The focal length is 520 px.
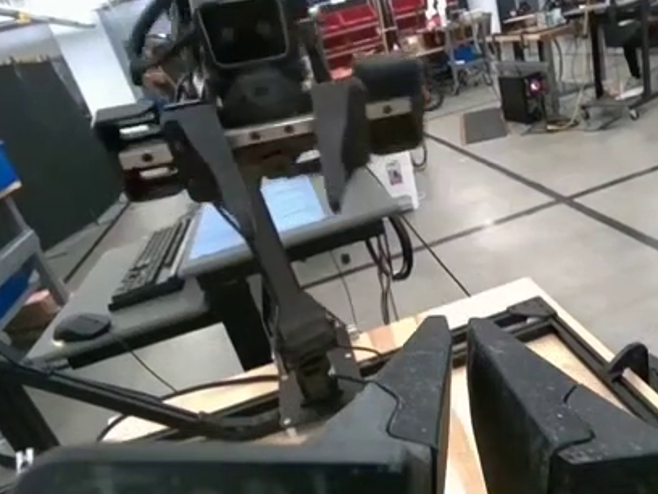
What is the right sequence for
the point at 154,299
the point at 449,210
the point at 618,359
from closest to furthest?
1. the point at 618,359
2. the point at 154,299
3. the point at 449,210

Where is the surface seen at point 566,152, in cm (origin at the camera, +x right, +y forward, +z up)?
(190.4, 394.9, 75.8)

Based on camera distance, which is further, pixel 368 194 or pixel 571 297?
pixel 571 297

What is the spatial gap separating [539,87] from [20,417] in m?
4.951

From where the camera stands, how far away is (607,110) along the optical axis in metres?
4.403

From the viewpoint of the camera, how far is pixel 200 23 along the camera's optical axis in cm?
29.8

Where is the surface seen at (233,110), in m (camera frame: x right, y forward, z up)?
(-0.055, 0.324, 0.081)

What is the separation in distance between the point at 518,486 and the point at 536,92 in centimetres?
525.3

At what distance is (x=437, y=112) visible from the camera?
602.3cm

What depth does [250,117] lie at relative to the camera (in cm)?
32.6

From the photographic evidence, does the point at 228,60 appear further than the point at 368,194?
No

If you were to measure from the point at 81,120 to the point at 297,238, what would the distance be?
4987 mm

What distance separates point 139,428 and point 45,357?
35.1 cm

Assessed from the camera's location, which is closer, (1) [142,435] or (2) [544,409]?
(2) [544,409]

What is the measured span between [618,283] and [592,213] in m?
0.798

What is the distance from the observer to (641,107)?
4.417 metres

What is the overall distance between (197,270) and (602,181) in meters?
3.023

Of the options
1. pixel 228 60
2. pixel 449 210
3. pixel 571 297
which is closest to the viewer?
pixel 228 60

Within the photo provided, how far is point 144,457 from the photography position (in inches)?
1.50

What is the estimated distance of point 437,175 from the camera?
4355 mm

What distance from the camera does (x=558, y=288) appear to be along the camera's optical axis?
235.0 cm

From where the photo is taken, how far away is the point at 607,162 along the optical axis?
353.5cm

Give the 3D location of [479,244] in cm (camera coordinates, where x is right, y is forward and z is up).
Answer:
(89.1, 298.2, 1.5)
